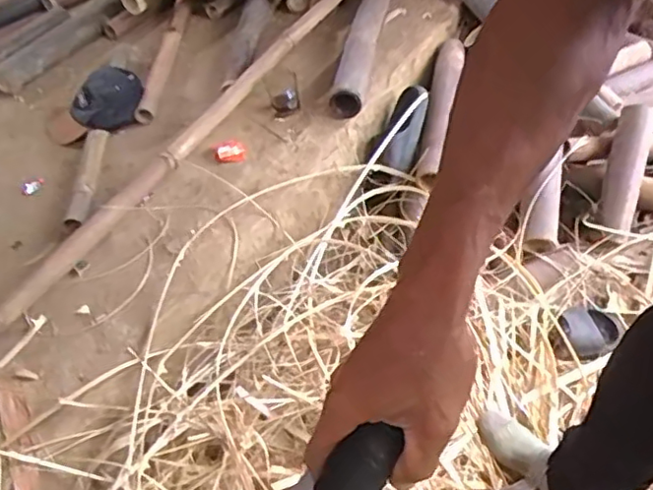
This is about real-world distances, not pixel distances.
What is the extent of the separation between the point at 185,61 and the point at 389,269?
799 mm

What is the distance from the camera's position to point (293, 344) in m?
1.09

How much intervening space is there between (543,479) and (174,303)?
68.1 cm

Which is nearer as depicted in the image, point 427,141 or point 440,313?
point 440,313

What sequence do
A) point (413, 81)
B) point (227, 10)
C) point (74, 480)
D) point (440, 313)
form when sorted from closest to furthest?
point (440, 313) → point (74, 480) → point (413, 81) → point (227, 10)

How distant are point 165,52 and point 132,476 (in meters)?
1.07

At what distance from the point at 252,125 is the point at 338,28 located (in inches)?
16.95

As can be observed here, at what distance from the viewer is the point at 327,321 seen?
1.12 metres

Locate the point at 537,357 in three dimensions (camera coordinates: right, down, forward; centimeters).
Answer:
(40.5, 21.7, 113.8)

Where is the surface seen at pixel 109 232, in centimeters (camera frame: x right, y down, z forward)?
(-40.0, -2.2, 112.0)

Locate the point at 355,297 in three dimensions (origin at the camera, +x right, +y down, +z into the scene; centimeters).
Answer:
(5.4, 10.0, 112.8)

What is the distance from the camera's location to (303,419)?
998mm

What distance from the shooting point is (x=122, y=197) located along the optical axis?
1145 millimetres

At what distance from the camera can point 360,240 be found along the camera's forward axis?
4.436ft

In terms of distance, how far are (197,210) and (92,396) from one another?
418mm

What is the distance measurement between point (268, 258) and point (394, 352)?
83.4 cm

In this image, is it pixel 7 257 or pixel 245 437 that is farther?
pixel 7 257

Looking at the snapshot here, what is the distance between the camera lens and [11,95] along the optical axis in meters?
1.47

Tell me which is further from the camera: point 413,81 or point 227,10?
point 227,10

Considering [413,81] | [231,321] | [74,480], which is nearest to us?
[74,480]

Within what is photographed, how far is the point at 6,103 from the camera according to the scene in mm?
1454

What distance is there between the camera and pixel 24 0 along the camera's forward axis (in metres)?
1.82

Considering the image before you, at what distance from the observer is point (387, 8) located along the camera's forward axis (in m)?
1.70
